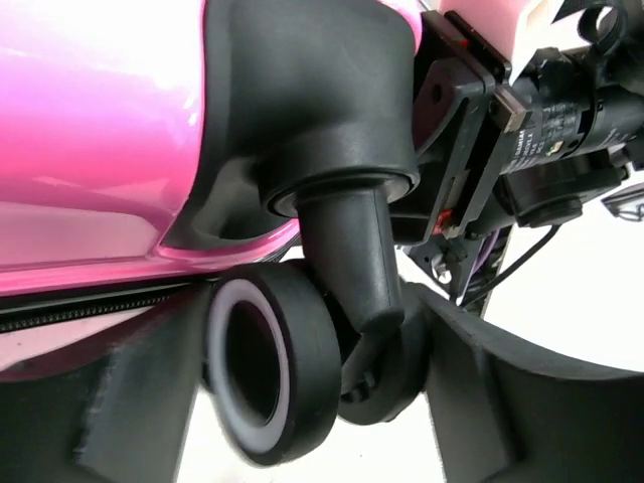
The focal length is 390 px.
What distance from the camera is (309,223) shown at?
9.7 centimetres

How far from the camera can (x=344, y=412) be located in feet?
0.383

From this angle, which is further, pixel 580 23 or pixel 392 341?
pixel 580 23

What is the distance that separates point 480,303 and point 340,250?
0.371m

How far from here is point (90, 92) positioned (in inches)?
2.56

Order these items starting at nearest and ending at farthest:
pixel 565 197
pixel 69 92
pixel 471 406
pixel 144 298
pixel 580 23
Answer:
1. pixel 69 92
2. pixel 471 406
3. pixel 144 298
4. pixel 580 23
5. pixel 565 197

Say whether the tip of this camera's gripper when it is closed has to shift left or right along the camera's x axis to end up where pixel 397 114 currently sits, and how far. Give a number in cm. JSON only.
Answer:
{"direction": "right", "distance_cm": 2.3}

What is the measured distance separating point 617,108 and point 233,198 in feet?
0.670

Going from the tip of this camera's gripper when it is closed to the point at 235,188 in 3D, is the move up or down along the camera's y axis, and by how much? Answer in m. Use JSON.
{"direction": "up", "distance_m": 0.031}

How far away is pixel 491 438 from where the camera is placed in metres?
0.075

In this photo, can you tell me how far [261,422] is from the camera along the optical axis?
9.8cm

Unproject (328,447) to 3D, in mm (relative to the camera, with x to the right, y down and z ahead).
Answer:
(3, 148, 289)

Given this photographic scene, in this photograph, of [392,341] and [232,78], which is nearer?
[232,78]

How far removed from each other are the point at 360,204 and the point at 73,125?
0.192ft

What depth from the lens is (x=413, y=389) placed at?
0.105m

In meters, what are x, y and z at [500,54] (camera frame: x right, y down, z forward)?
(0.069, -0.075, 0.152)

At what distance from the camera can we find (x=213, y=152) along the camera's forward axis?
83mm

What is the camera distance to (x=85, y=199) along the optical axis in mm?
76

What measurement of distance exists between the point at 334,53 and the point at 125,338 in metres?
0.079

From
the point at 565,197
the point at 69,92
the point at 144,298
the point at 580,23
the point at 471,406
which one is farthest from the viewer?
the point at 565,197

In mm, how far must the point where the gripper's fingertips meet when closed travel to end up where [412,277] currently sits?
240

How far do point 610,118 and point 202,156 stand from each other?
21.1 centimetres

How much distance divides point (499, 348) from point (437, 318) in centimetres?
2.7

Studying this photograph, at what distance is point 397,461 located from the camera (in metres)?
0.314

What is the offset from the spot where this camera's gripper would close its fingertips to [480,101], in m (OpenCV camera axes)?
(0.066, -0.073, 0.003)

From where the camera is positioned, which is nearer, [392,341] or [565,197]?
[392,341]

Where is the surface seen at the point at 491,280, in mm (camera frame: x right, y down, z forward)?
(177, 35, 416)
